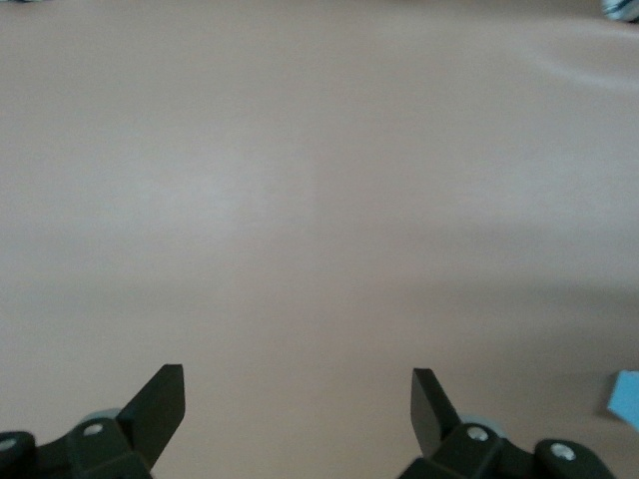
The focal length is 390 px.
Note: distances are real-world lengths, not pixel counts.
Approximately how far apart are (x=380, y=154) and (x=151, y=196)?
33.7 cm

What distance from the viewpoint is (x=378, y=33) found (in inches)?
20.65

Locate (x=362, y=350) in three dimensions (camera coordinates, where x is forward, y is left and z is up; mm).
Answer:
(559, -58, -155)

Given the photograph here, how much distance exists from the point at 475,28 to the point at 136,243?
56.5 centimetres

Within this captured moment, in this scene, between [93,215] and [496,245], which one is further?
[93,215]

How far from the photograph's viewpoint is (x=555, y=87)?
515 mm

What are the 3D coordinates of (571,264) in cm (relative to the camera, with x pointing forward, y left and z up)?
(53.1, -34.4, -2.9)

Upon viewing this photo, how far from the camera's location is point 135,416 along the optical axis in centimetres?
11.4

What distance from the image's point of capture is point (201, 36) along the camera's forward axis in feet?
1.773

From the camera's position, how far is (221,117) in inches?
21.55

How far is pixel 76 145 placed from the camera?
0.565 metres

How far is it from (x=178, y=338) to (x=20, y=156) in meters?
0.360

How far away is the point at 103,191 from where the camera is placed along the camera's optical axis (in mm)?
567

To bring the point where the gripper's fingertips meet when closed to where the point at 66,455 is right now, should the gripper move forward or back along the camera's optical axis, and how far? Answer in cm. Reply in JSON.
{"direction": "back", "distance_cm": 6.5}

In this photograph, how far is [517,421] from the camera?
1.808 feet

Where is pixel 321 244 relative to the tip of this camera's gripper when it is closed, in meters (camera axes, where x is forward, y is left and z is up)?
(0.388, -0.009, 0.061)

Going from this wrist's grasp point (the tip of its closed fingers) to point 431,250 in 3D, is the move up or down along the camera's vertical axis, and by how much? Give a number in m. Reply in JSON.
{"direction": "up", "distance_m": 0.052}

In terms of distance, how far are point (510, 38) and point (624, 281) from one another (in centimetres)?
36.7

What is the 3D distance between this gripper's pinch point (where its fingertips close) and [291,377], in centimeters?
42.8

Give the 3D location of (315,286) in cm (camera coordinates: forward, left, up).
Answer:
(55.7, 1.1, -6.2)

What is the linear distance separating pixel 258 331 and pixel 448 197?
0.333 meters

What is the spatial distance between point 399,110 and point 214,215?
300 mm

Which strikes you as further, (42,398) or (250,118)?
(42,398)

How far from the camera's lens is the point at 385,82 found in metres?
0.529

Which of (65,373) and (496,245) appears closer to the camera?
(496,245)
